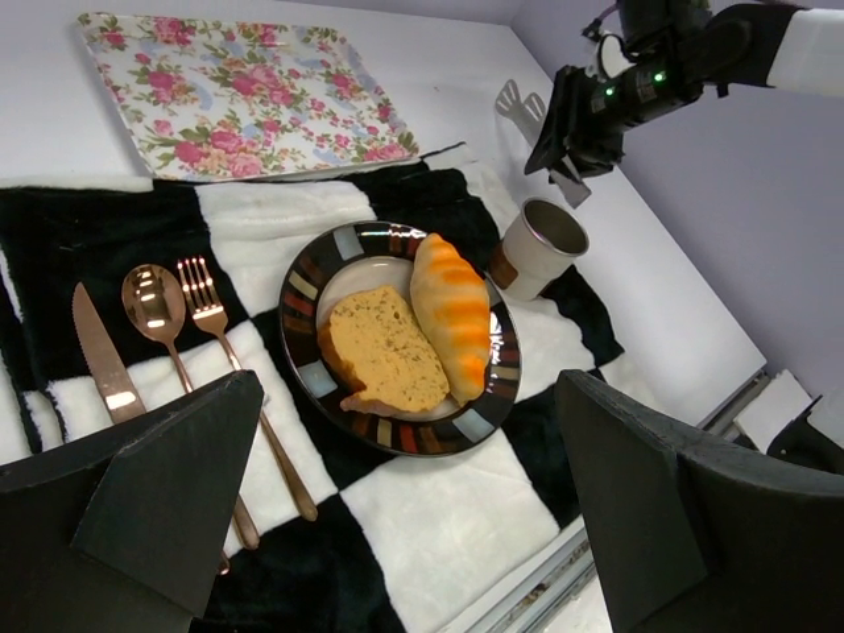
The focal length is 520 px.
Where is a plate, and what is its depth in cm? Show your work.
Position in the image: (220, 99)
Endpoints: (111, 94), (393, 109)
Apparent size = √((393 − 111)² + (109 − 94)²) = 282 px
Real size ≈ 29.2 cm
Depth = focal length × real size ÷ apparent size = 520 × 29.2 ÷ 282 = 53.8 cm
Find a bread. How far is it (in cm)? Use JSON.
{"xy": [373, 343], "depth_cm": 40.2}
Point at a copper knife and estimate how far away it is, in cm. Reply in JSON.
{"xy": [110, 375], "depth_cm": 32.9}
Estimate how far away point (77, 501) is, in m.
0.071
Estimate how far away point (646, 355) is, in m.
0.605
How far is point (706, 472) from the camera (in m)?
0.071
